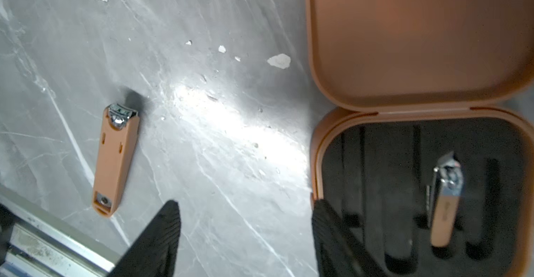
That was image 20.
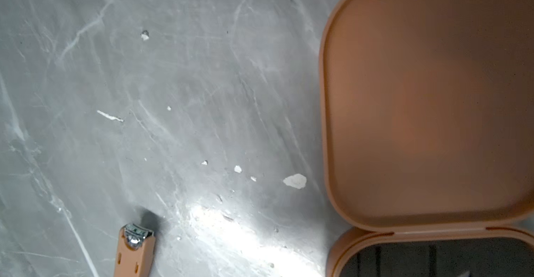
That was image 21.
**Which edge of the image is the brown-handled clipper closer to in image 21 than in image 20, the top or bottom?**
bottom

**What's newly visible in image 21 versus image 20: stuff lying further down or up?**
up

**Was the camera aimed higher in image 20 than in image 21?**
no

